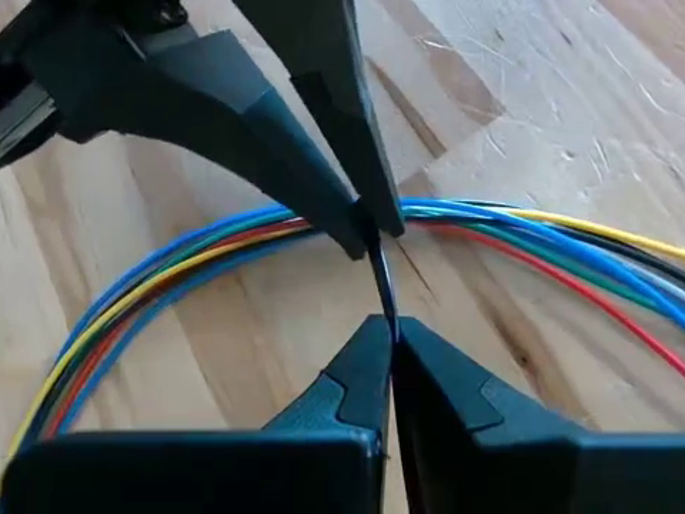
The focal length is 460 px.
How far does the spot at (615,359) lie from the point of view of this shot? 12.2 centimeters.
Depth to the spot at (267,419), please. 14.6 centimeters.
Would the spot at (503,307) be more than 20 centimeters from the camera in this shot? No.
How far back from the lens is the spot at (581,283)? 12.7 centimeters.
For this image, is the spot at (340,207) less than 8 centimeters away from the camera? No.
